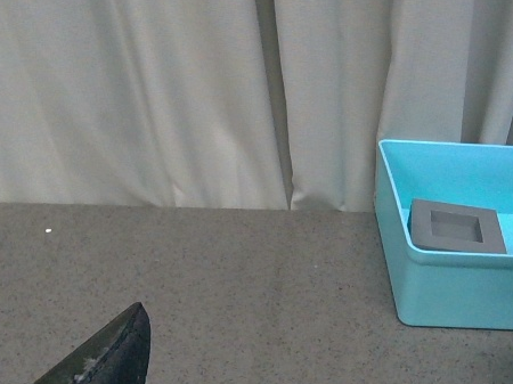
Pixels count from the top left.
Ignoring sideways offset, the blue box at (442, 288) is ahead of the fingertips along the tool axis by 25.7 cm.
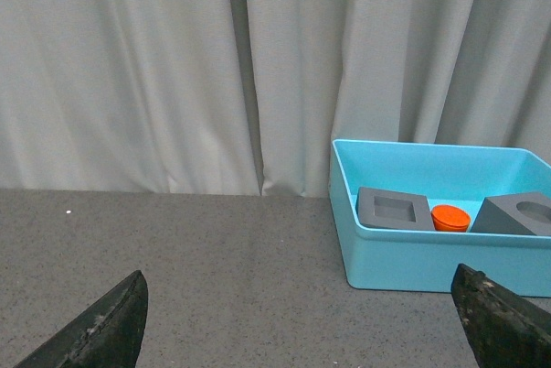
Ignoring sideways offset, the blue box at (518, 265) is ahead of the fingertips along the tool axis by 25.3 cm.
